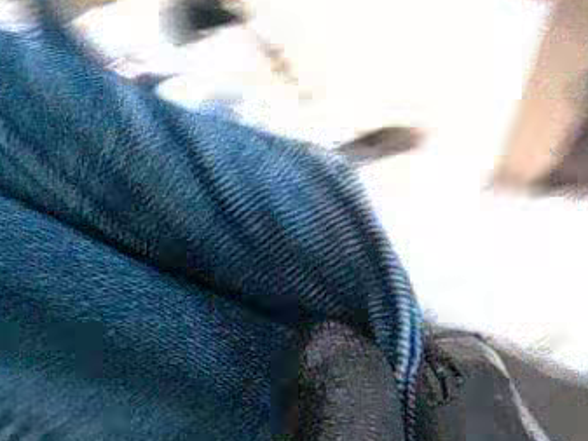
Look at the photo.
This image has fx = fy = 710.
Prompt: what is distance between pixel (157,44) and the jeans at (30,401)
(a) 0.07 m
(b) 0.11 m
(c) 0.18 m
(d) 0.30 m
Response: d

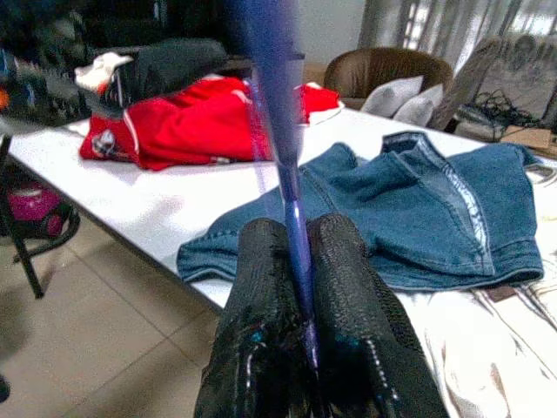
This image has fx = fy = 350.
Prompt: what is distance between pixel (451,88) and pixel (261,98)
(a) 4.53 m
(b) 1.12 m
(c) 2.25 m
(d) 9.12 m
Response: b

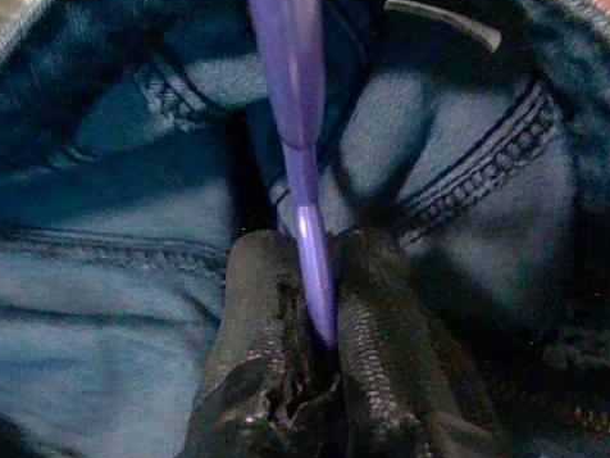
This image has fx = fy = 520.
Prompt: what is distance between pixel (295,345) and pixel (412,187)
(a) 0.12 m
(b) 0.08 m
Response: b

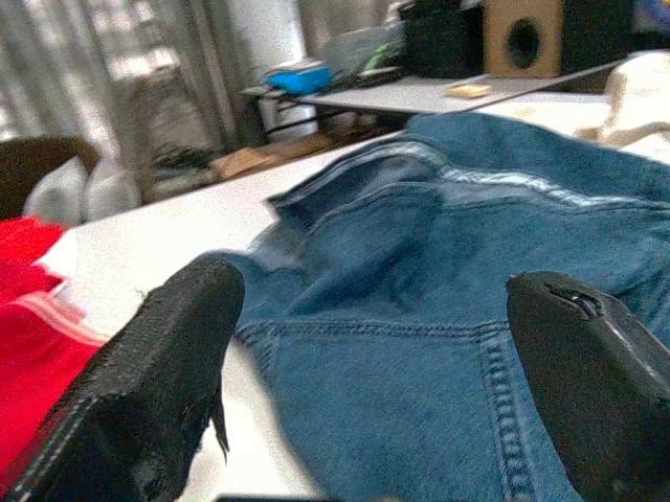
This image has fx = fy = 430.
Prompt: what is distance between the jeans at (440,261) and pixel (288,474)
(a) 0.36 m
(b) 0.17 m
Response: b

